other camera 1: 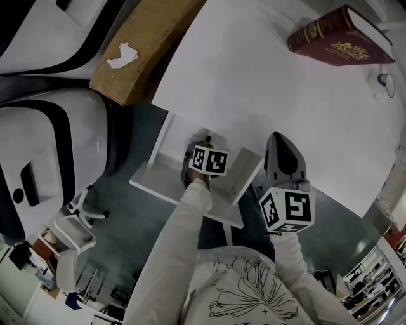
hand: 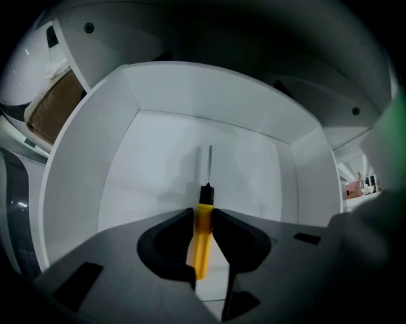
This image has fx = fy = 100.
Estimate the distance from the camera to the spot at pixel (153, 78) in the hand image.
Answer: approximately 8.5 centimeters
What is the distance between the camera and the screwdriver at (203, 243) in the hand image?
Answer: approximately 9.3 centimeters
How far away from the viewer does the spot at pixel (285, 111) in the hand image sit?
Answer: approximately 9.5 centimeters
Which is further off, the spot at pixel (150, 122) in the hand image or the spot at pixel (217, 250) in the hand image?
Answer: the spot at pixel (150, 122) in the hand image
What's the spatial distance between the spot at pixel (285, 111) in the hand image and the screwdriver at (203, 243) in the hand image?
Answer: approximately 19.9 centimeters
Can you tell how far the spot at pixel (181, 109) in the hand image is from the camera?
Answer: approximately 12.6 centimeters
